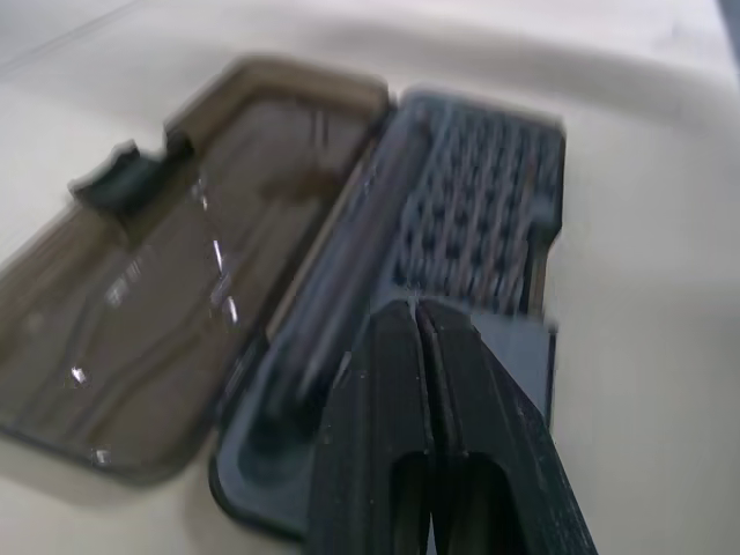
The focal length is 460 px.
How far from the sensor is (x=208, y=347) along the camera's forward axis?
138 mm

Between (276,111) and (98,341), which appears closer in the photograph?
(98,341)

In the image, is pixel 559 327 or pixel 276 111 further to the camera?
pixel 276 111

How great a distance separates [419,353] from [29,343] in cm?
12.9

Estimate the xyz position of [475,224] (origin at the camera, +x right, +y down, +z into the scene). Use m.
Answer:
(0.039, -0.020, 0.170)

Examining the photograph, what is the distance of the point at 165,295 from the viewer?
151 millimetres

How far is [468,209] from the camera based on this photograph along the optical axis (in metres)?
0.17

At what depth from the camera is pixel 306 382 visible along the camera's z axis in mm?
120

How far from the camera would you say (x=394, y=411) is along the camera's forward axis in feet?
0.20

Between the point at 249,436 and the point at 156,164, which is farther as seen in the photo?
the point at 156,164

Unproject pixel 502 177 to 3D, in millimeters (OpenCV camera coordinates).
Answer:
(55, -43, 190)

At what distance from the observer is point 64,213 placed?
0.586ft

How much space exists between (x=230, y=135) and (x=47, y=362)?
0.12 m

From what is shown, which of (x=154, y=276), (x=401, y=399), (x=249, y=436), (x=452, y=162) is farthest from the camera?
(x=452, y=162)

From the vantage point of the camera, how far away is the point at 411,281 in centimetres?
15.1

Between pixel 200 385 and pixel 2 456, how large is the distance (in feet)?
0.18

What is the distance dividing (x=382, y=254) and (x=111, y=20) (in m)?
0.27

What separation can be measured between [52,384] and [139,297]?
35mm

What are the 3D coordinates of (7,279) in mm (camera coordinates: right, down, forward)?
(-122, 0, 152)

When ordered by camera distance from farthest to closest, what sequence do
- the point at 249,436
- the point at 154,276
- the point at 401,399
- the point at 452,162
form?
1. the point at 452,162
2. the point at 154,276
3. the point at 249,436
4. the point at 401,399

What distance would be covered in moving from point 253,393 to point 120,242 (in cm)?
8.5

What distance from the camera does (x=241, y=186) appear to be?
18.6 centimetres

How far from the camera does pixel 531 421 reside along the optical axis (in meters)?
0.06
